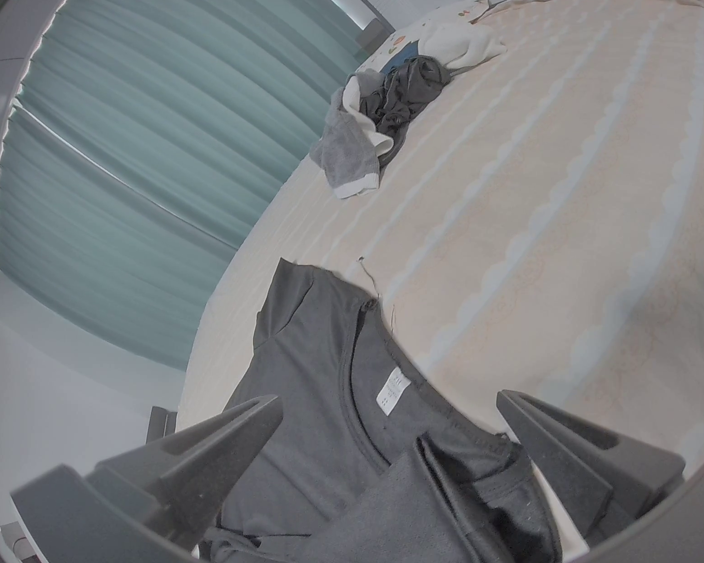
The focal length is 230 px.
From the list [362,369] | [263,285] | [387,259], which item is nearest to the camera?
[362,369]

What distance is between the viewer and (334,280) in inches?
11.09

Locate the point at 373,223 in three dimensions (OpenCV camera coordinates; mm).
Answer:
(27, -75, 299)

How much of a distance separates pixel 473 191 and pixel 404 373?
17.2cm

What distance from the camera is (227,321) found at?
0.701 metres

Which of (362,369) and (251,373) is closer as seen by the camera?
(362,369)

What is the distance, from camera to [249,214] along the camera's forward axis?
1593 millimetres

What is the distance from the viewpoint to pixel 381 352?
0.192m

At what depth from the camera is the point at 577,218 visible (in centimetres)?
10.9

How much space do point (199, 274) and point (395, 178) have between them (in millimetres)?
1922

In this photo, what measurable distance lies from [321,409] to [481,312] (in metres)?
0.172

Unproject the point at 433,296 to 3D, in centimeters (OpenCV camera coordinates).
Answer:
(6.4, 1.2, 17.9)

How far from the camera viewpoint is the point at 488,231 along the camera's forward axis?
0.537 ft

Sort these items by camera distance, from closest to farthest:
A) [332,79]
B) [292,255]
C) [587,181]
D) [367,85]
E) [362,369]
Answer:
[587,181]
[362,369]
[367,85]
[292,255]
[332,79]

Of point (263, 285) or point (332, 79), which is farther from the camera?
point (332, 79)

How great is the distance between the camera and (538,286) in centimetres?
11.7

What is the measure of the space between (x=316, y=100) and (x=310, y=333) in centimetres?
160.6

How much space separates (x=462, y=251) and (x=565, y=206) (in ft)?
0.282

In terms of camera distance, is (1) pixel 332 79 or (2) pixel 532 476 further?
(1) pixel 332 79

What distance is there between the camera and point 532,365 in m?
0.102

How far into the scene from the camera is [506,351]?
11.7cm

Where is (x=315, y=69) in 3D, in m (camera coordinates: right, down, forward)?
(-0.271, -1.338, 1.187)

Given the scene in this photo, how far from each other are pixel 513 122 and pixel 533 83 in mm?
89
